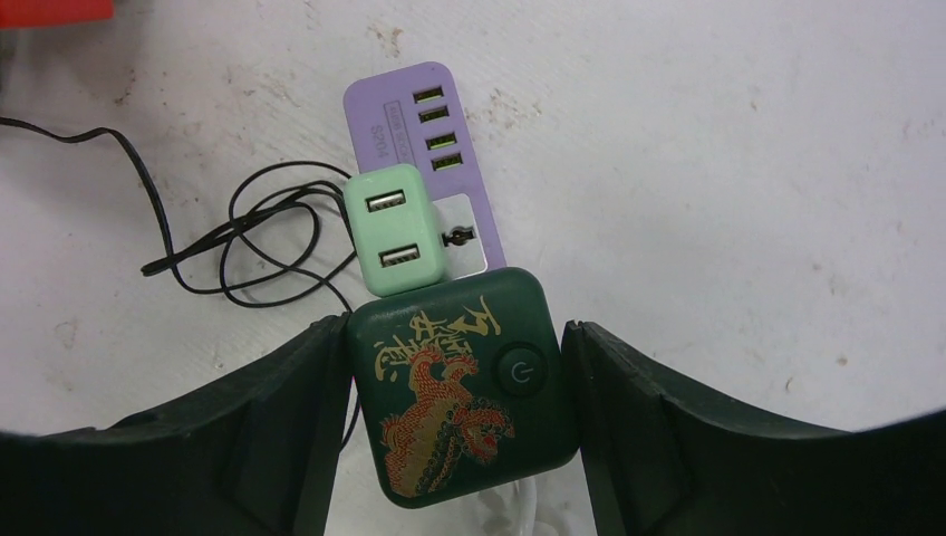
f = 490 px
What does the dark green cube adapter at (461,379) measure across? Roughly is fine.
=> About 55 millimetres.
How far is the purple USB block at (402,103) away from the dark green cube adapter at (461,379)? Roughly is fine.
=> It's about 127 millimetres.
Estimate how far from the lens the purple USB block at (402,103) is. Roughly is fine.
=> Around 204 millimetres.
